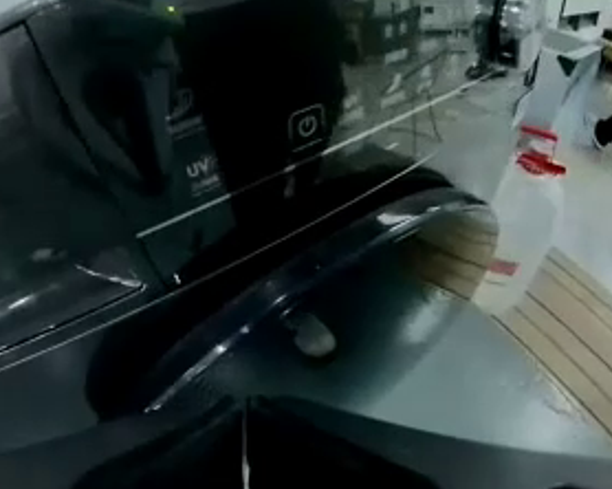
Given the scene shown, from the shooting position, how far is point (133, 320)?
15.7 centimetres

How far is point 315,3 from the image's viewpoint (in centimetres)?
11.1

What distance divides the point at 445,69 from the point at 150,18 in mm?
164

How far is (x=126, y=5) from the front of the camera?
7.7cm

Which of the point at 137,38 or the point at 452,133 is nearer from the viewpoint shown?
the point at 137,38

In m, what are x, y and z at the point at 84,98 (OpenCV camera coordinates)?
(-0.069, -0.048, 0.086)

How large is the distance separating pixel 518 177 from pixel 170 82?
2.759 ft

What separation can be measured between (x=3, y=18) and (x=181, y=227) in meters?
0.103

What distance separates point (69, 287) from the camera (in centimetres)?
12.3

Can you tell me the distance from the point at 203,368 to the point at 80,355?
0.235 ft

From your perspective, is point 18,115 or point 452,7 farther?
point 452,7

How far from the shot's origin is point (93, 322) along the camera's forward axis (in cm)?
14.3

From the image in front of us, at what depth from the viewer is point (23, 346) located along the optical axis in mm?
125

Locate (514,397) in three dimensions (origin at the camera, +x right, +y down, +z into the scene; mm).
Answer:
(541, 383, 765)

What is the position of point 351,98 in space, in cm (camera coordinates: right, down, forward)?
(2.2, -6.8, 14.9)

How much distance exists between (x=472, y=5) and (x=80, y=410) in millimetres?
357

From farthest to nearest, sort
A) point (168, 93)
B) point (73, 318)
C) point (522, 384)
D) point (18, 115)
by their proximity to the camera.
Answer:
point (522, 384)
point (73, 318)
point (168, 93)
point (18, 115)

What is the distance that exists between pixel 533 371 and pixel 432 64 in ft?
3.118

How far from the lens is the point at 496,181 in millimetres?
376

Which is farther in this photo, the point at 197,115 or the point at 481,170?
the point at 481,170

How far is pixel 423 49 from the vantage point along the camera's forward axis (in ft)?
0.521

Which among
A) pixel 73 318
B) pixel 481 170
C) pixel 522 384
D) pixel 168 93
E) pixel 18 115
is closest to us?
pixel 18 115

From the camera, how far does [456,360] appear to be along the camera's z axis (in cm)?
83.4
